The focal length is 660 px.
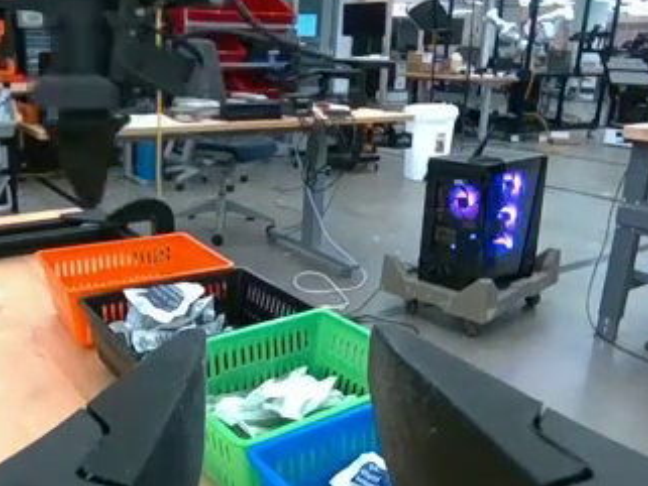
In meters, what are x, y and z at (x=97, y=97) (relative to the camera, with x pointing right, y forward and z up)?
(-0.148, 0.409, 0.095)

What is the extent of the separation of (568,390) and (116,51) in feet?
6.321

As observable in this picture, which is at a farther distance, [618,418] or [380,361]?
[618,418]

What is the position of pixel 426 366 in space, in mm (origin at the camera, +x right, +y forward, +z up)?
(13, 90, -16)

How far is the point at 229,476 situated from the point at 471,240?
6.910 feet

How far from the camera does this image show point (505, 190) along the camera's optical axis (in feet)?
7.933

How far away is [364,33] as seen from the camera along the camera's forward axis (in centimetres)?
466.3

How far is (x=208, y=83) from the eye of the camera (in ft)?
1.714

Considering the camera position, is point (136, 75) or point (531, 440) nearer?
point (531, 440)

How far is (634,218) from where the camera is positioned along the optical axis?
2254 mm

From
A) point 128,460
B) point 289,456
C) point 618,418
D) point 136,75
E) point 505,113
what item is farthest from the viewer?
point 505,113

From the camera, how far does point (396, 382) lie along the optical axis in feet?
0.312

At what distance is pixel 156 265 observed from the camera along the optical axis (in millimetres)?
636

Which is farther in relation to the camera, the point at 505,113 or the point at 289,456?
the point at 505,113

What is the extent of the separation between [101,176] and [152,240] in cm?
16.2

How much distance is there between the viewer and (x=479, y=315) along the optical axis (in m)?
2.355

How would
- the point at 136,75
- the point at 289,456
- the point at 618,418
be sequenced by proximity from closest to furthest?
the point at 289,456 → the point at 136,75 → the point at 618,418

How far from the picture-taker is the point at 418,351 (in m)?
0.095

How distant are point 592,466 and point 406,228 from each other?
3.479m

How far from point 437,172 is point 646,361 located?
915mm

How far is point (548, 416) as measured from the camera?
7.7cm

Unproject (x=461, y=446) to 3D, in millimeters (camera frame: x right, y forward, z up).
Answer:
(15, 77, -23)

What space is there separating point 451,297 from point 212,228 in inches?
50.28
